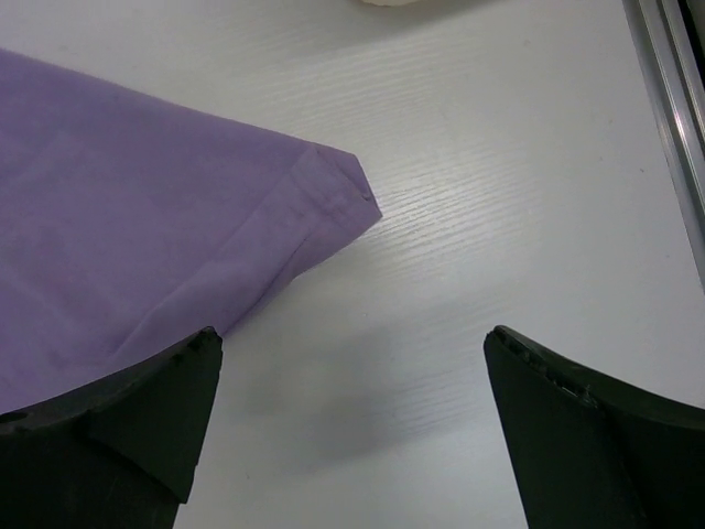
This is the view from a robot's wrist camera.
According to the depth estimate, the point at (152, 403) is 3.8 inches from the camera.
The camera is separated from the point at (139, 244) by 10.0 inches.
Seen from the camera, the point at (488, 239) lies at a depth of 10.2 inches.
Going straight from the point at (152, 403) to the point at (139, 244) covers 7.2 inches.
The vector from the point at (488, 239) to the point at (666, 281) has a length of 4.4 inches.
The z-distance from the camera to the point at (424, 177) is 10.1 inches.
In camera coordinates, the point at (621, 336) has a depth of 10.3 inches.
